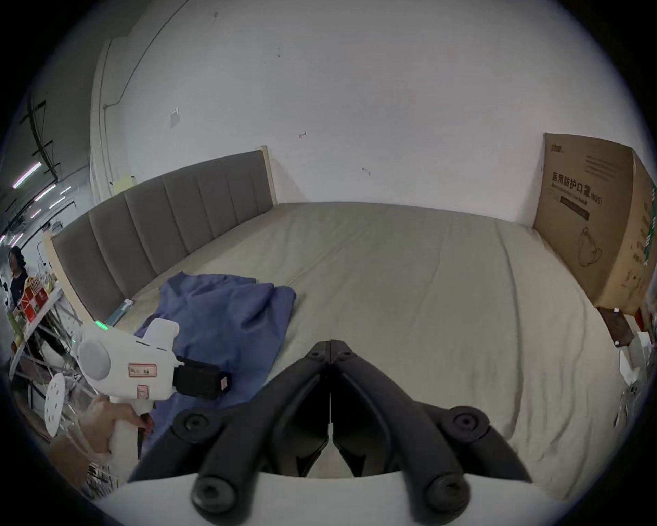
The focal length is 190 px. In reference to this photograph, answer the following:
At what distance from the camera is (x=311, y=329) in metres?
0.323

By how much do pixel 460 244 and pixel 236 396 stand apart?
67.1cm

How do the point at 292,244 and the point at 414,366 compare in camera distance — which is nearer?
the point at 414,366

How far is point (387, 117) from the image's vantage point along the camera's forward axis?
697 millimetres

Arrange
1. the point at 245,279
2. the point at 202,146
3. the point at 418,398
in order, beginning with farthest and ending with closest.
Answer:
the point at 202,146, the point at 245,279, the point at 418,398

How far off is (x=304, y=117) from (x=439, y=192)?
782mm

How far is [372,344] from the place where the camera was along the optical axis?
0.285m

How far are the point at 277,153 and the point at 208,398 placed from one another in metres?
1.173

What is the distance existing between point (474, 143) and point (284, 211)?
994 millimetres

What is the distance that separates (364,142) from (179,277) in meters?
0.947

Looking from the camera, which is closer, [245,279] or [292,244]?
[245,279]

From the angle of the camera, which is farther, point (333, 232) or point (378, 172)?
point (378, 172)

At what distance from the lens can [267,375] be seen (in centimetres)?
24.7

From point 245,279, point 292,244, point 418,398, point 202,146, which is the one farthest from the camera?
point 202,146

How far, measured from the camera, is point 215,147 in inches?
44.73

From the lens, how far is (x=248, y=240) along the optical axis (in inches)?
27.56

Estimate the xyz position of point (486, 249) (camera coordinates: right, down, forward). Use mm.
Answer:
(494, -44, 475)

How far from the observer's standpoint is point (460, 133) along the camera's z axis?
0.597 m

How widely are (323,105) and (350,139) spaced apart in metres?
0.233

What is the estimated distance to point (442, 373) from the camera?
21.9cm

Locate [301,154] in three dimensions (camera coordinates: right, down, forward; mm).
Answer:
(-150, -601, 959)

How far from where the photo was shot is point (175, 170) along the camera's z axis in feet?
1.835

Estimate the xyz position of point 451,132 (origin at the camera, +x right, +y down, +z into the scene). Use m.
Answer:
(0.540, -0.575, 0.616)
